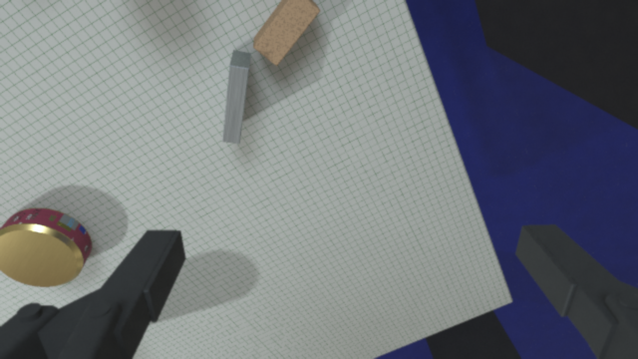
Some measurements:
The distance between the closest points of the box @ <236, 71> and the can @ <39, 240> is 195mm.
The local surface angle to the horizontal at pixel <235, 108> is 0 degrees.
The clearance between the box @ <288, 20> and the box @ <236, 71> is 13mm.
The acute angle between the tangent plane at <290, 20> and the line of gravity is 90 degrees.
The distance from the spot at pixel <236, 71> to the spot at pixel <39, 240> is 266mm.
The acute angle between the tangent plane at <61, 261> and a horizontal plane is 0 degrees.
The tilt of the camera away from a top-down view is 33 degrees.
